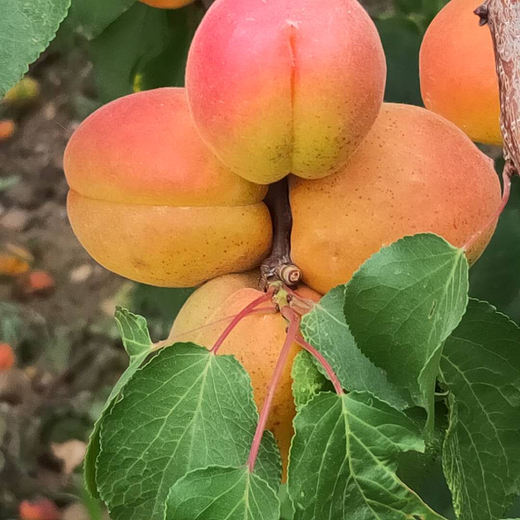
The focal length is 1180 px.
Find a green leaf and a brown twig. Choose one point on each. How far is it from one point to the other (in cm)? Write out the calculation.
Green leaf: pixel (408, 310), depth ≈ 25.6 cm
Brown twig: pixel (279, 239), depth ≈ 29.4 cm
Gap across the image ≈ 3.2 cm
Depth gap = 29.4 − 25.6 = 3.8 cm
Straight-line distance = √(gap across the image² + depth gap²) = √(3.2² + 3.8²) = 5.0 cm
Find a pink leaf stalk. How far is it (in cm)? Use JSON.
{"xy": [272, 388], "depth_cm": 26.0}
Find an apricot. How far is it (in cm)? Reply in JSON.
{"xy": [394, 195], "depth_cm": 27.4}
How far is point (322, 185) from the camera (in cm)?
28.0
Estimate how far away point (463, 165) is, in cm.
28.1
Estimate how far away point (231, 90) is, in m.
0.253
